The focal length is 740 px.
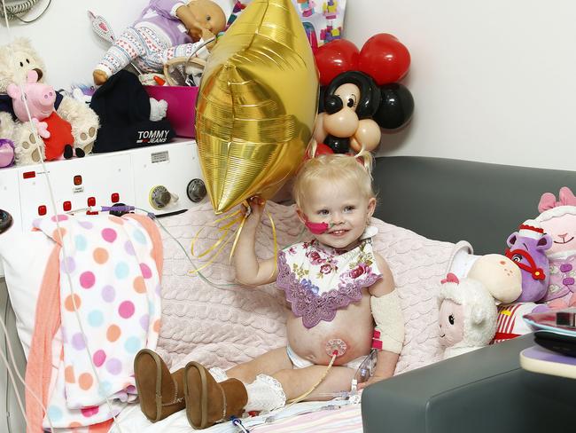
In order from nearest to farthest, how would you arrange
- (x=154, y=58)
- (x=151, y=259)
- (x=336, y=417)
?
1. (x=336, y=417)
2. (x=151, y=259)
3. (x=154, y=58)

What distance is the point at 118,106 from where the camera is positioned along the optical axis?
75.9 inches

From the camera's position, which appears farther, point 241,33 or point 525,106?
point 525,106

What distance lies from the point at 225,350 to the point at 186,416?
11.0 inches

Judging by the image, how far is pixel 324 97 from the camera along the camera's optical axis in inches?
83.2

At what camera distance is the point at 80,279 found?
5.32 ft

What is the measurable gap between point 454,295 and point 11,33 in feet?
4.48

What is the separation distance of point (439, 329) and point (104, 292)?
74 cm

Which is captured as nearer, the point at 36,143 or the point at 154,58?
the point at 36,143

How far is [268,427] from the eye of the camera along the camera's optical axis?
1.47 metres

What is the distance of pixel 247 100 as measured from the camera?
4.75 feet

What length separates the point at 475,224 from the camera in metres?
1.73

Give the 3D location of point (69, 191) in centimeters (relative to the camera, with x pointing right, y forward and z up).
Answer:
(-53, 178, 6)

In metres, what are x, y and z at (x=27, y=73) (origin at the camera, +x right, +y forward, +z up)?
(-0.62, 1.75, 0.34)

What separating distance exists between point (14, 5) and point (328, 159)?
0.95 m

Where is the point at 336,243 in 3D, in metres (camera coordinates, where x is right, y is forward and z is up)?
(0.11, 1.69, -0.06)

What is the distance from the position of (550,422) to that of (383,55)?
119 cm

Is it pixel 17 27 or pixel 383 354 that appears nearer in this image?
pixel 383 354

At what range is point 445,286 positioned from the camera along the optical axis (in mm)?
1484

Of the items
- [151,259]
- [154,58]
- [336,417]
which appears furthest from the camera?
[154,58]

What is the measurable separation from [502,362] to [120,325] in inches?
34.1

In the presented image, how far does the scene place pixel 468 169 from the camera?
1860 mm

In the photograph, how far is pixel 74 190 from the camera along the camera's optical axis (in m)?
1.79
